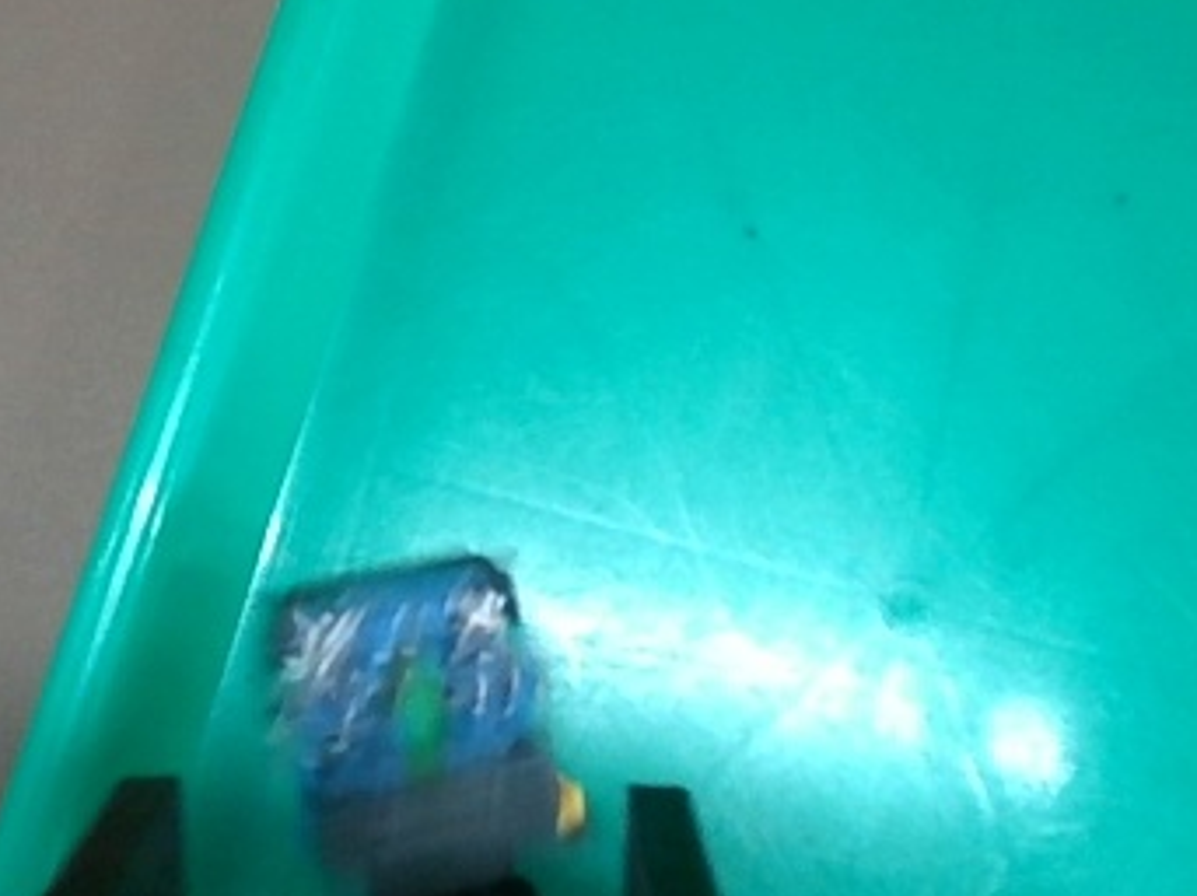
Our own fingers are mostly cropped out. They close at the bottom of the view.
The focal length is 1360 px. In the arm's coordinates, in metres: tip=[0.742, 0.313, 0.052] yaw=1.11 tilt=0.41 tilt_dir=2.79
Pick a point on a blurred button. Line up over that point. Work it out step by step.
Blurred button: at (397, 698)
Spot straight below the gripper: (422, 852)
Error right in the picture ≈ -0.003 m
Error up in the picture ≈ 0.020 m
Picture right, in the arm's axes = (cos(yaw), sin(yaw)) = (cos(1.11), sin(1.11)) = (0.445, 0.896)
Picture up, in the arm's axes = (-sin(yaw), cos(yaw)) = (-0.896, 0.445)
Move = error right · picture right + error up · picture up = -0.003 · (0.445, 0.896) + 0.020 · (-0.896, 0.445) = (-0.019, 0.006) m
Target = tip + move = (0.742, 0.313) + (-0.019, 0.006) = (0.723, 0.319) m
Length of the move = √((-0.019)² + 0.006²) = 0.01992 m
Lined up to begin with (within 0.02 m)? 0.01992 < 0.02, so yes
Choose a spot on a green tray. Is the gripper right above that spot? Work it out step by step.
Green tray: at (215, 400)
Spot straight below the gripper: (422, 852)
Error right in the picture ≈ -0.035 m
Error up in the picture ≈ 0.069 m
Picture right, in the arm's axes = (cos(yaw), sin(yaw)) = (cos(1.11), sin(1.11)) = (0.445, 0.896)
Picture up, in the arm's axes = (-sin(yaw), cos(yaw)) = (-0.896, 0.445)
Move = error right · picture right + error up · picture up = -0.035 · (0.445, 0.896) + 0.069 · (-0.896, 0.445) = (-0.077, -0.001) m
Target = tip + move = (0.742, 0.313) + (-0.077, -0.001) = (0.665, 0.312) m
Length of the move = √((-0.077)² + (-0.001)²) = 0.077 m
Lined up (within 0.02 m)? 0.077 ≥ 0.02, so no
